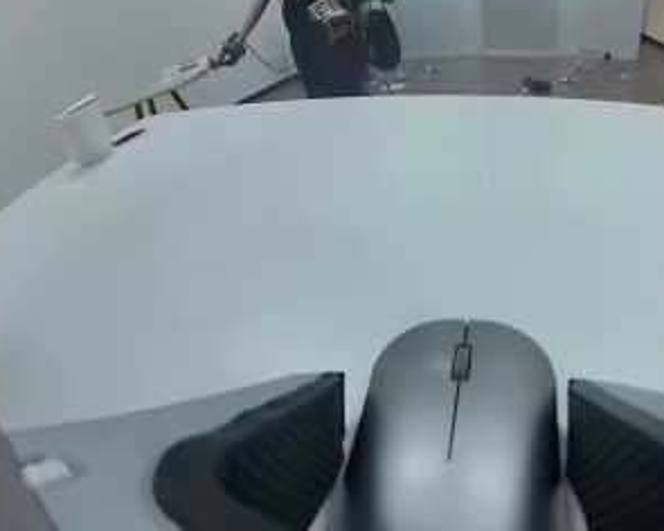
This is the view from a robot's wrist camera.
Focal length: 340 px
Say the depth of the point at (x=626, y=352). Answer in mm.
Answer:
Maybe 94 mm.
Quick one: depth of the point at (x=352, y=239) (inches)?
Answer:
7.3 in from the camera.
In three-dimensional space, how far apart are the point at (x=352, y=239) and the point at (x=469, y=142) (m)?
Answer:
Just about 0.124 m.
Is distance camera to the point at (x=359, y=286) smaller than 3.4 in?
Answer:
no
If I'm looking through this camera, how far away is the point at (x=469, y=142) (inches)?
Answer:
Close to 9.0 in.
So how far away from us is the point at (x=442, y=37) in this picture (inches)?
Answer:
139.6 in from the camera.
